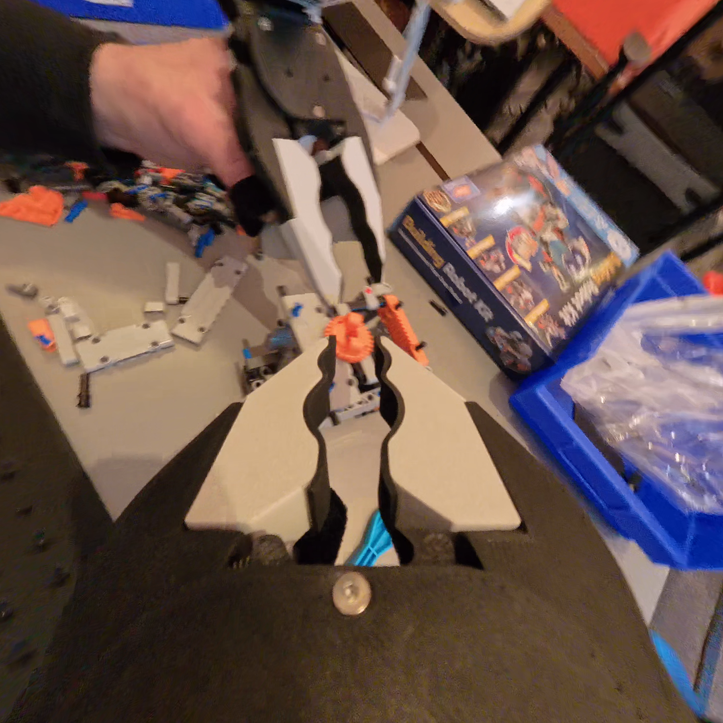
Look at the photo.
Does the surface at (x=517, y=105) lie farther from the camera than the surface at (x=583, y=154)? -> Yes
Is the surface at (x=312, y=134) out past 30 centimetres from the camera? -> No
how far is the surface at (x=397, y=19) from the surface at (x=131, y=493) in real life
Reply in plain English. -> Straight-line distance, the surface at (x=131, y=493) to the surface at (x=397, y=19): 268.9 centimetres.
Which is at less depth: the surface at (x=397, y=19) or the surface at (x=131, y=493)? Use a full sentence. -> Of the surface at (x=397, y=19) and the surface at (x=131, y=493), the lower depth value goes to the surface at (x=131, y=493).
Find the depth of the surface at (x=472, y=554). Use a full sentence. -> The surface at (x=472, y=554) lies at roughly 6.0 centimetres from the camera.
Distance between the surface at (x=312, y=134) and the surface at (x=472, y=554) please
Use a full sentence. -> The segment joining the surface at (x=312, y=134) and the surface at (x=472, y=554) has a length of 24.0 centimetres.
